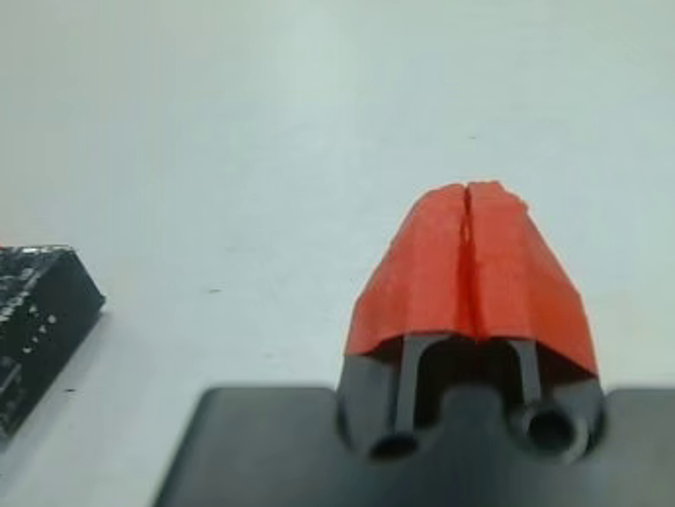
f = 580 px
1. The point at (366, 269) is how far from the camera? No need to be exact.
Around 21cm
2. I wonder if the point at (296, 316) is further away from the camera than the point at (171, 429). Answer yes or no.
Yes
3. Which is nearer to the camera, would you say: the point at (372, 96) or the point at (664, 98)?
The point at (664, 98)
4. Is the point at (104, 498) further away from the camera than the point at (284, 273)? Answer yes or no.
No
